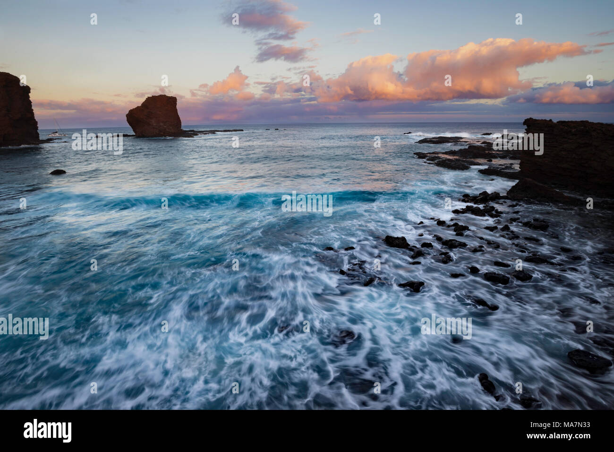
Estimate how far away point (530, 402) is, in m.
4.156
